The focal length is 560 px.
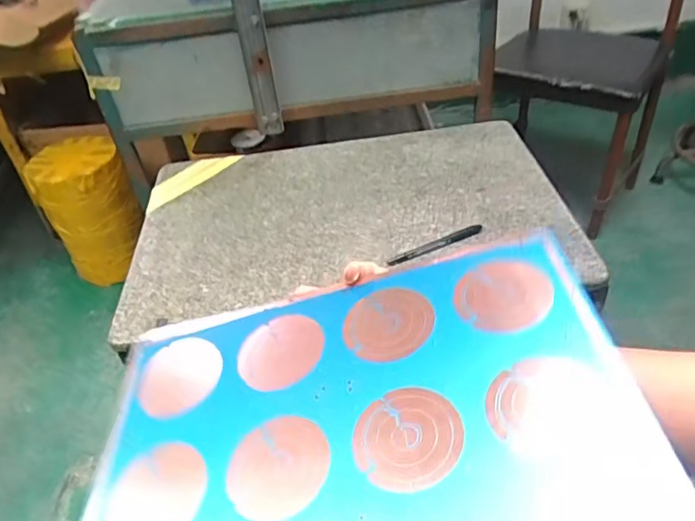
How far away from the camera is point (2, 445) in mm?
1161

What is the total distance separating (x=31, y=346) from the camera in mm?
1375

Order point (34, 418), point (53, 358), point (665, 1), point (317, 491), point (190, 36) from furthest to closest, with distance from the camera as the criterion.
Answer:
1. point (665, 1)
2. point (53, 358)
3. point (34, 418)
4. point (190, 36)
5. point (317, 491)

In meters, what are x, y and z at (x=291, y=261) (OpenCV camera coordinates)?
(-0.073, 0.001, 0.740)

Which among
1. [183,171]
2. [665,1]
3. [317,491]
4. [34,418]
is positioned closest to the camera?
[317,491]

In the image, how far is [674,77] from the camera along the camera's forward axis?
1.822 metres

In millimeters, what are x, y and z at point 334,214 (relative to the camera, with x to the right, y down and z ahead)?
(-19, -67, 803)

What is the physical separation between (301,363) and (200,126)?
2.202 feet

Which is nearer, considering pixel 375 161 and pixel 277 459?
pixel 277 459

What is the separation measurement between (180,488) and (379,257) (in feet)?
1.420

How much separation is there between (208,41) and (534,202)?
20.75 inches

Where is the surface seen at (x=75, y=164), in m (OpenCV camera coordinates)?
(-0.661, -0.234, 1.360)

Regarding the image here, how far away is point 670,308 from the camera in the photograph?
50.57 inches

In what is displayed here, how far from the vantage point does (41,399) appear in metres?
1.237

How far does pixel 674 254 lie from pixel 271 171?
1.064 metres

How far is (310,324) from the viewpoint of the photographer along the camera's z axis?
40.3 centimetres

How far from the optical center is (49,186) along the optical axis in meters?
1.273

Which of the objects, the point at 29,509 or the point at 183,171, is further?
the point at 29,509

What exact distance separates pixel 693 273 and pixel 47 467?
1498mm

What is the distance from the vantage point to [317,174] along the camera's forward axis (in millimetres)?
888

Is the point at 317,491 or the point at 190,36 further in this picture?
the point at 190,36

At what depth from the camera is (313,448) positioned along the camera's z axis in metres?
0.337

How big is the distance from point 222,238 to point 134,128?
293 mm
